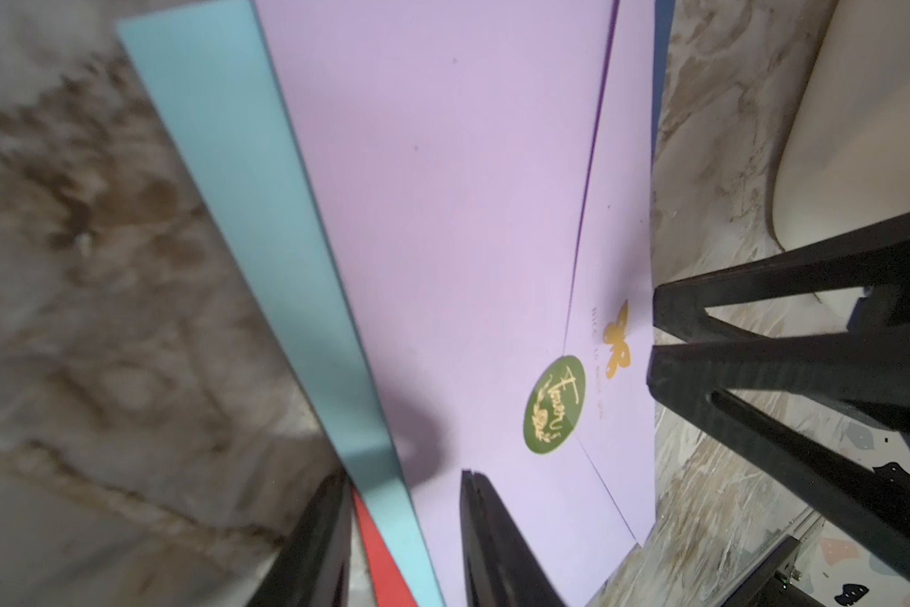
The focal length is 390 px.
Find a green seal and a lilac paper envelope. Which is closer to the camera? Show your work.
Green seal: pixel (555, 405), depth ≈ 12.7 cm
Lilac paper envelope: pixel (439, 54), depth ≈ 7.9 cm
Comparison: 7.9 < 12.7
Closer to the camera: lilac paper envelope
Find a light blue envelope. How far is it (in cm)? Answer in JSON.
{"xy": [195, 47], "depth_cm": 6.2}
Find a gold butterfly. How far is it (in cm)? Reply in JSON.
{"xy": [617, 329], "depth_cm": 13.9}
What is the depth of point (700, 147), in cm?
15.7
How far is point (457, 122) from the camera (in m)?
0.085
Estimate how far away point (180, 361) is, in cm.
7.2
